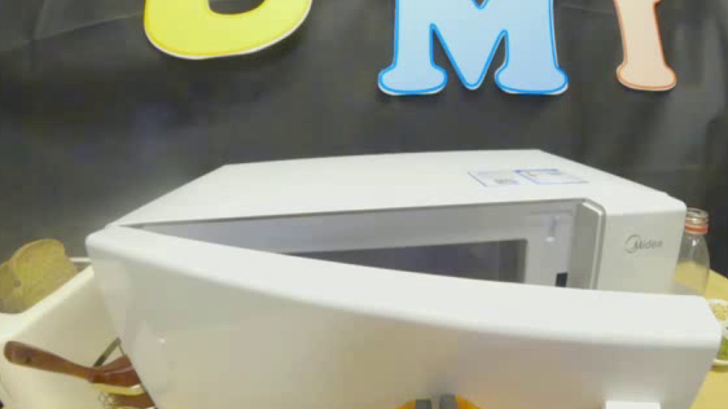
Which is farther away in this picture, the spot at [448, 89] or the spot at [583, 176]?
spot at [448, 89]
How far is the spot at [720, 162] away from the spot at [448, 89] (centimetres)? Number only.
69.3
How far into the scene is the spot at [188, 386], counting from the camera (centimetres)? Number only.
22.7
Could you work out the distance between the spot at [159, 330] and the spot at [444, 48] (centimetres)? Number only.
67.4
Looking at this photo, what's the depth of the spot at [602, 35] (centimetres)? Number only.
69.6
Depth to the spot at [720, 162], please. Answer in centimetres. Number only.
70.3
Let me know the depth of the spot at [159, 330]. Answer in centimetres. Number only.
21.5
